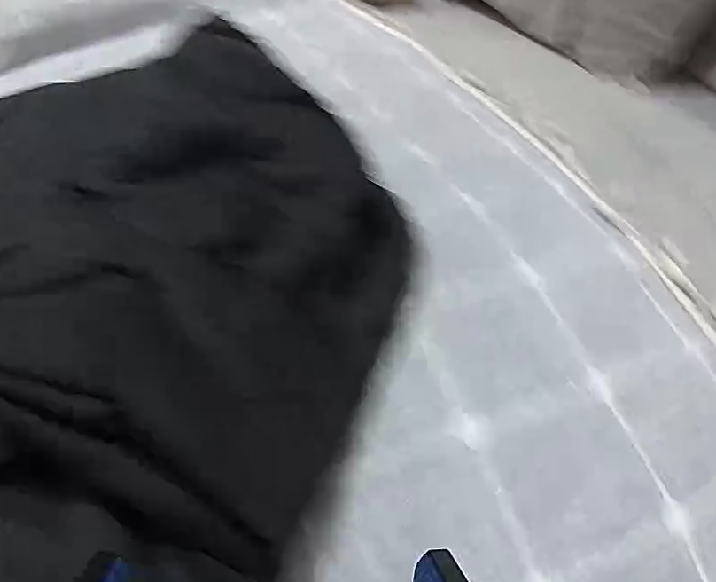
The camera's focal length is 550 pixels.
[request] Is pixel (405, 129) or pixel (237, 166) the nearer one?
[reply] pixel (237, 166)
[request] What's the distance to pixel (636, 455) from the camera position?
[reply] 18.7 cm
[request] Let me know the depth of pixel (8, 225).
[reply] 24.9 cm
